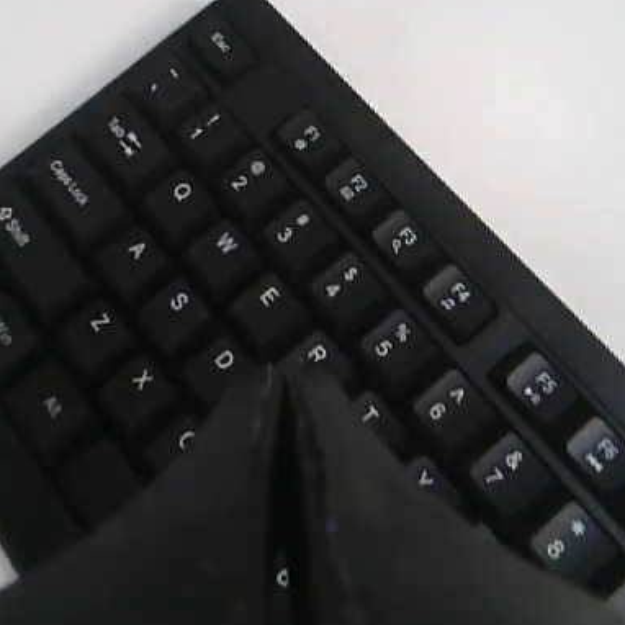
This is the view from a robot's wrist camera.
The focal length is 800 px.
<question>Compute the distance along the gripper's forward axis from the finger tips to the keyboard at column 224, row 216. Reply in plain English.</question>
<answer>Roughly 0.101 m ahead of the tips.</answer>
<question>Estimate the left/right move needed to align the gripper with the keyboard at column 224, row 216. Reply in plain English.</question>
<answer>Roughly 0.013 m left.</answer>
